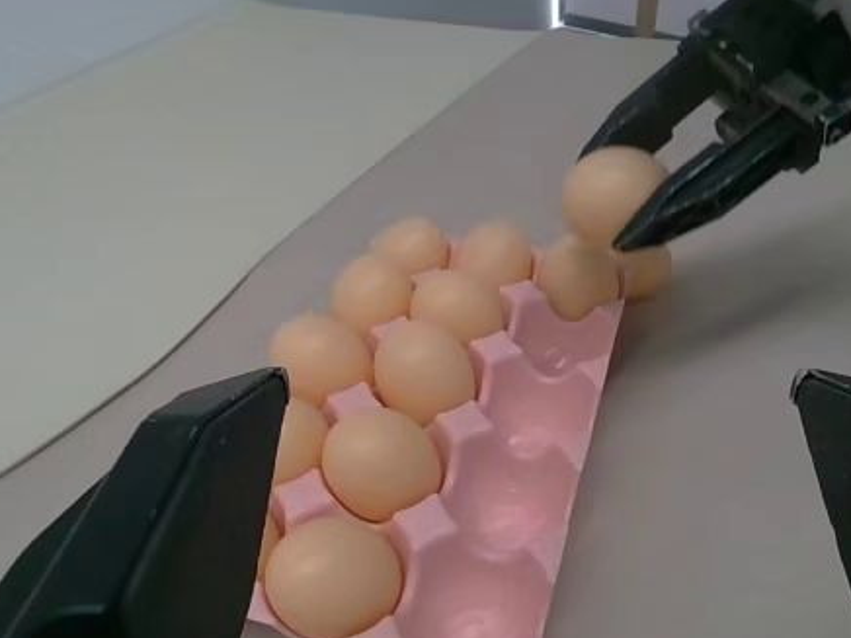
> So how far away from us is the egg at [332, 572] in this picture?
9.0 inches
> Hey, how wide's the egg at [332, 572]?
1.6 inches
